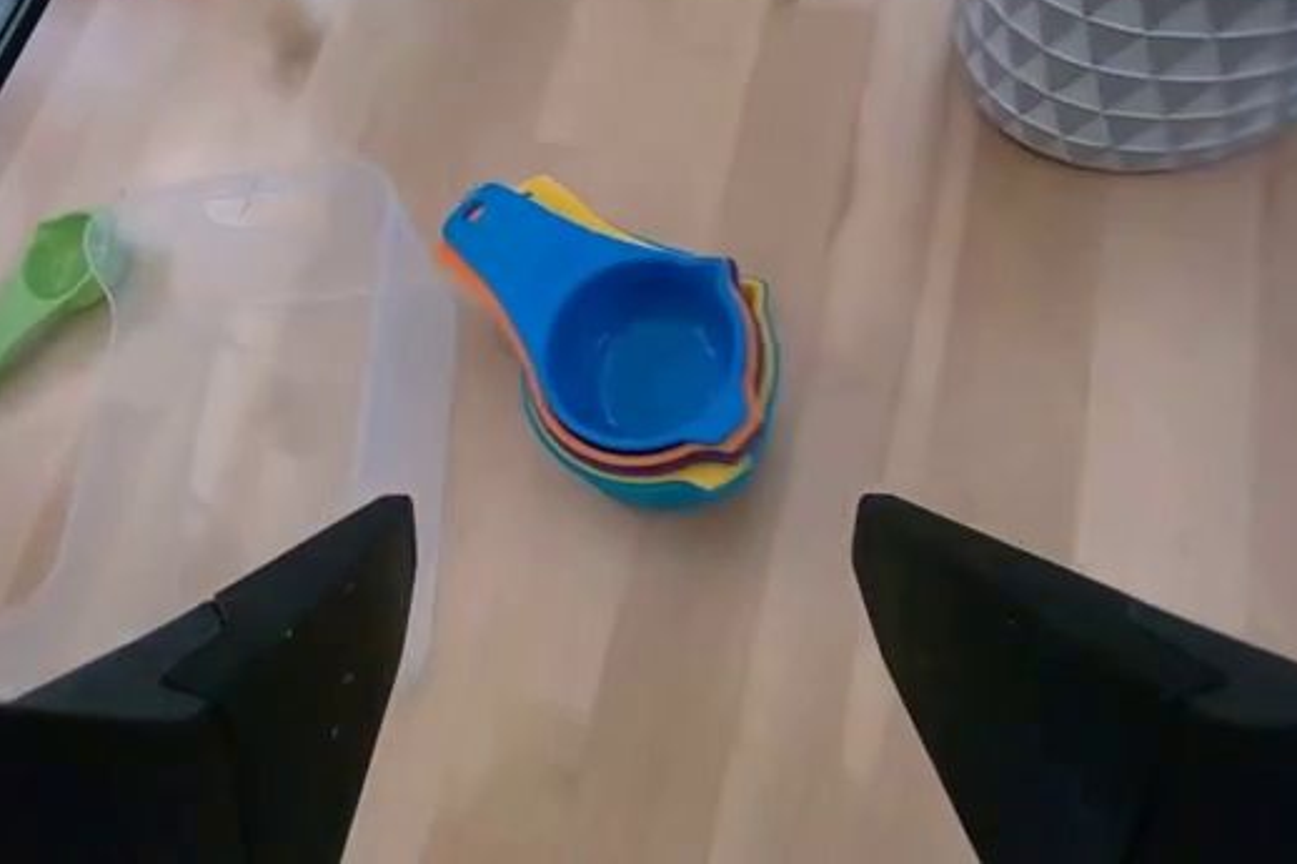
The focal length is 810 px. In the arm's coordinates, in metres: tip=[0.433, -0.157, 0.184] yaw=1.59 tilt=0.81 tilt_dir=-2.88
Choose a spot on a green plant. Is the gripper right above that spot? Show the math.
Green plant: at (1160, 53)
Spot straight below the gripper: (723, 684)
Error right in the image ~ 0.152 m
Error up in the image ~ 0.174 m
Image right, in the arm's axes = (cos(yaw), sin(yaw)) = (cos(1.59), sin(1.59)) = (-0.019, 1.000)
Image up, in the arm's axes = (-sin(yaw), cos(yaw)) = (-1.000, -0.019)
Move = error right * image right + error up * image up = 0.152 * (-0.019, 1.000) + 0.174 * (-1.000, -0.019) = (-0.177, 0.149) m
New position = tip + move = (0.433, -0.157) + (-0.177, 0.149) = (0.256, -0.008) m
Length of the move = sqrt((-0.177)**2 + 0.149**2) = 0.231 m
Lined up (within 0.02 m)? 0.231 >= 0.02, so no
